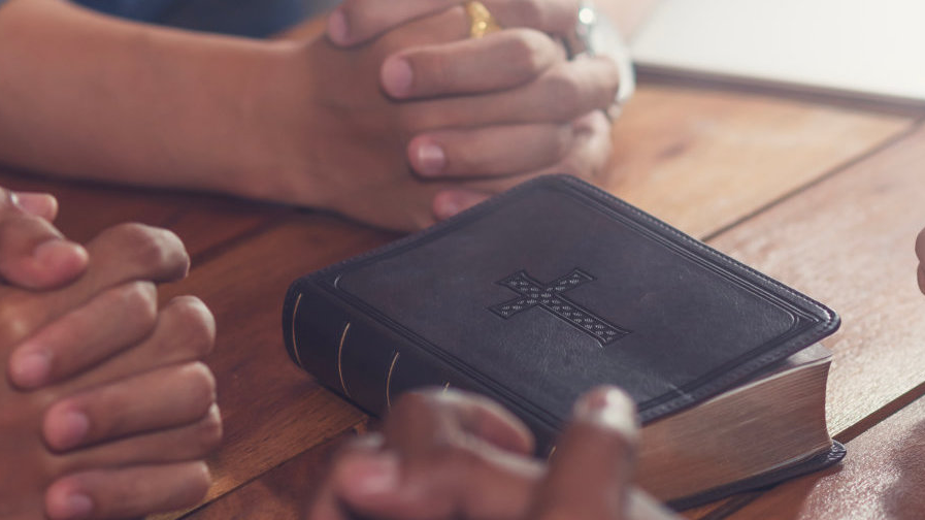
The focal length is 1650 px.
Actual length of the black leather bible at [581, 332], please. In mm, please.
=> 155
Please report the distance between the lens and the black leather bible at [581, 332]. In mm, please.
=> 470
